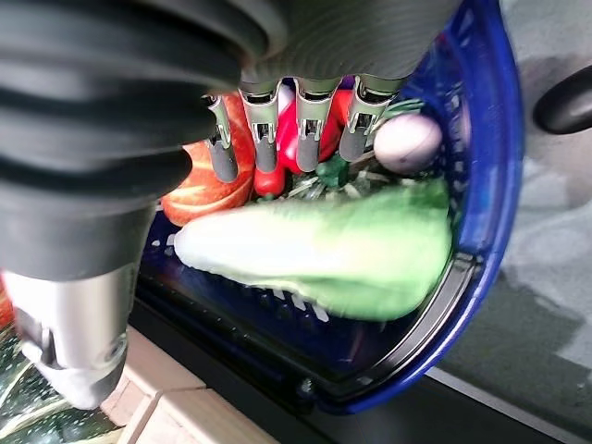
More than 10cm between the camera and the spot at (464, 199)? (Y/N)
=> Y.
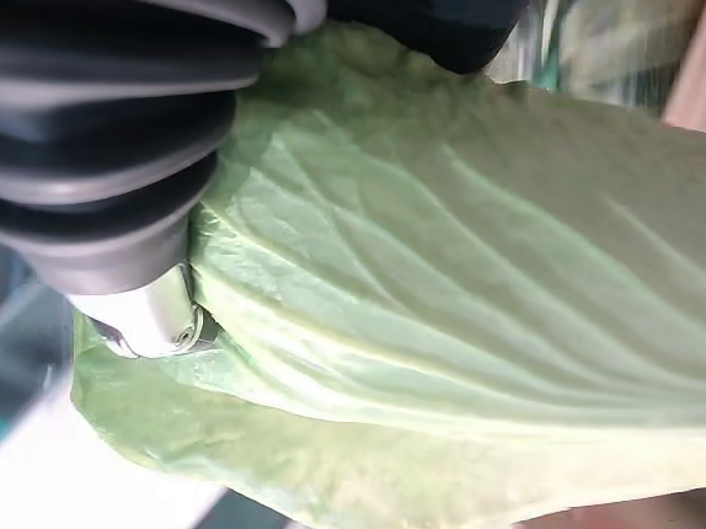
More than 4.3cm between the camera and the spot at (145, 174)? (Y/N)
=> Y.
